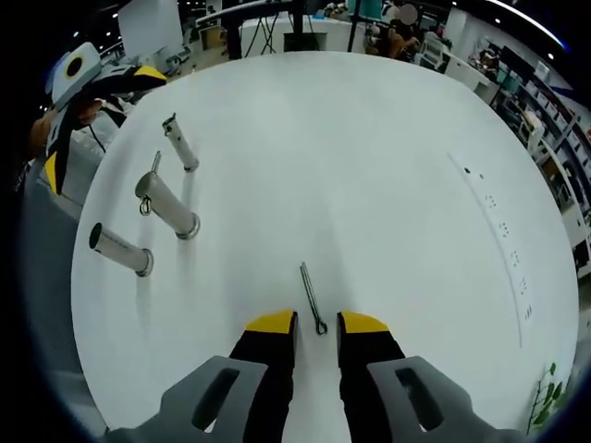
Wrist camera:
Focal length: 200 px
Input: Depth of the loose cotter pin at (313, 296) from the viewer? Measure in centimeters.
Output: 12.7 cm
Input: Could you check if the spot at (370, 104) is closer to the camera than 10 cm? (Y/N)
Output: N
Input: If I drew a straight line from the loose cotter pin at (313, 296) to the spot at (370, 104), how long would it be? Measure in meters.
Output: 0.267 m
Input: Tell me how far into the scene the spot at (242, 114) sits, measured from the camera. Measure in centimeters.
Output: 22.6 cm
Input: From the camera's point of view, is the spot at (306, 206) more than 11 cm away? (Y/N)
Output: Y
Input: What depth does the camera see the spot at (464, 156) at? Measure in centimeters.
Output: 19.6 cm
